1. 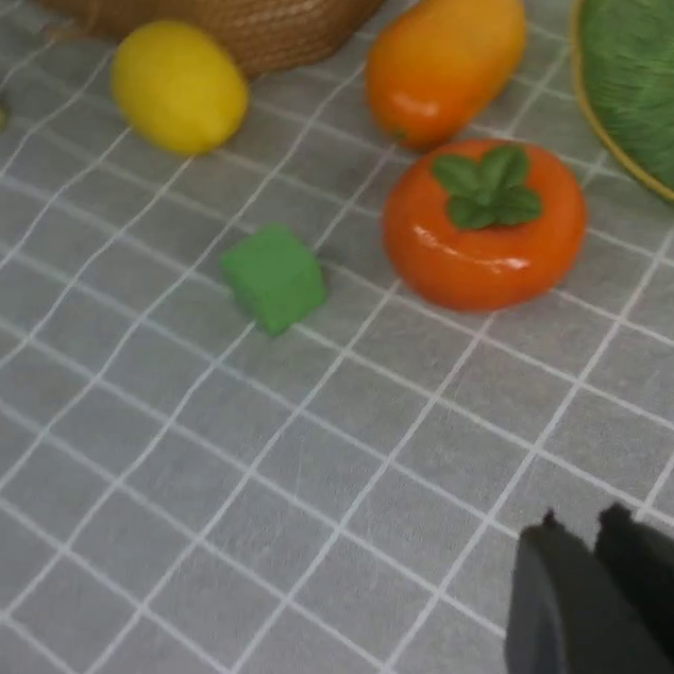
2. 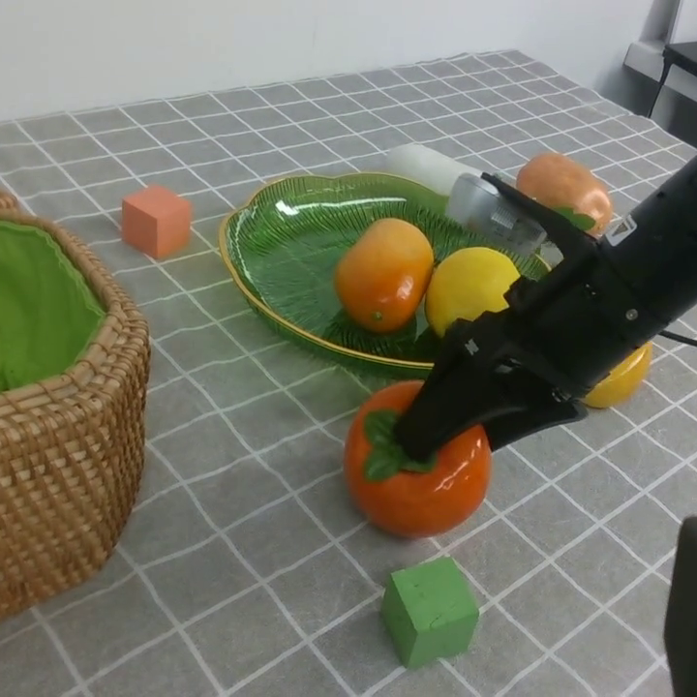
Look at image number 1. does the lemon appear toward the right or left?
left
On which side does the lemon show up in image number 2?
right
